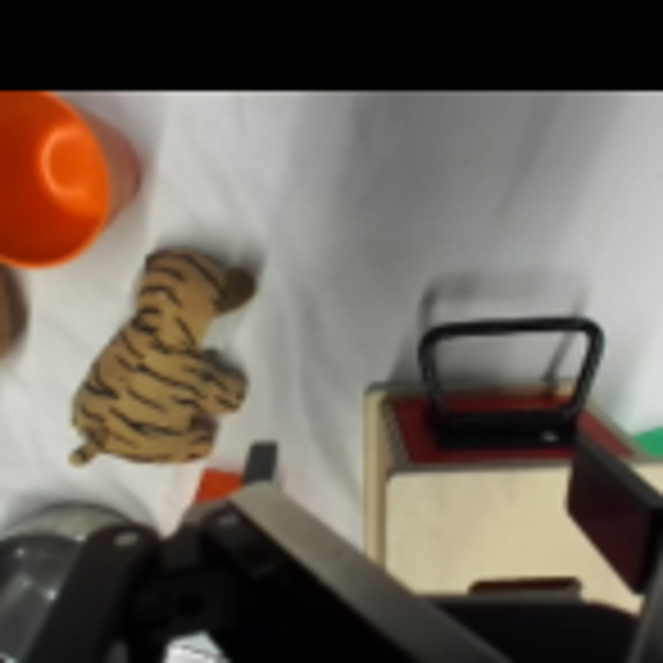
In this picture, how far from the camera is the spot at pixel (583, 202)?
The camera sees the spot at pixel (583, 202) at a depth of 0.335 m.
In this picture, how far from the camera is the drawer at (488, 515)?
The camera sees the drawer at (488, 515) at a depth of 0.270 m.
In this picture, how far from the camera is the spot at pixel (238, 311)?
The camera sees the spot at pixel (238, 311) at a depth of 0.299 m.
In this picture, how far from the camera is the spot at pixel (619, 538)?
The camera sees the spot at pixel (619, 538) at a depth of 0.123 m.
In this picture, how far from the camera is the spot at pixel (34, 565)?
The camera sees the spot at pixel (34, 565) at a depth of 0.387 m.
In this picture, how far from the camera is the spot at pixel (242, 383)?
The camera sees the spot at pixel (242, 383) at a depth of 0.352 m.
